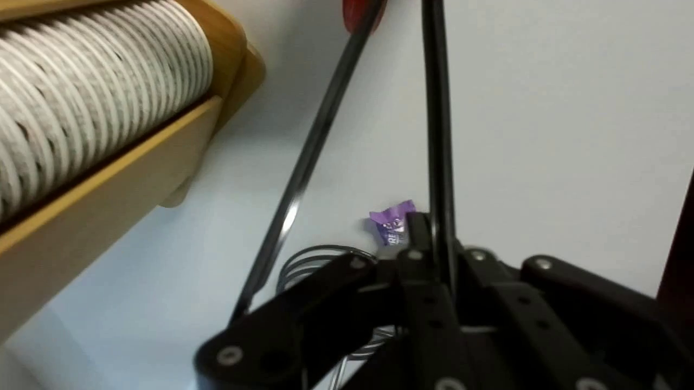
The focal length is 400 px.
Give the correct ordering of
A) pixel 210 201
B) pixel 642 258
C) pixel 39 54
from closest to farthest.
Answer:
1. pixel 39 54
2. pixel 642 258
3. pixel 210 201

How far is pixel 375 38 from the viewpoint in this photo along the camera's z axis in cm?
31.2

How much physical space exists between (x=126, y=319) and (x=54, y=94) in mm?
507

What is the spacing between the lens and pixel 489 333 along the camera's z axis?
95mm

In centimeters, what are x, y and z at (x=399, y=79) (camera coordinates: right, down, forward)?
(4.1, -9.6, 32.5)

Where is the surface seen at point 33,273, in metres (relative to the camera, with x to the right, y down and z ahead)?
(-0.169, 0.041, 0.213)

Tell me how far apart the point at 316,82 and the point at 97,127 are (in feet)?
0.577

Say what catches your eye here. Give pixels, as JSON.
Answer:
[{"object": "cup", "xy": [360, 12]}]

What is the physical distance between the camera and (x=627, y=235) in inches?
13.99

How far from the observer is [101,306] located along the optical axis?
0.591m

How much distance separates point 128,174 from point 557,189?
332mm

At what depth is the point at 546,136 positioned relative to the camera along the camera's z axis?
325 mm

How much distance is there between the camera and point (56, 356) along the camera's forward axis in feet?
2.320

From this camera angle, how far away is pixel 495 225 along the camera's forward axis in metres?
0.378

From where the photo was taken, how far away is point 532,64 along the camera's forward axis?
299 millimetres

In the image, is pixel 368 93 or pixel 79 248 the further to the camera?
pixel 368 93

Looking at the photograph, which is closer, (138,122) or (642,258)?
(138,122)
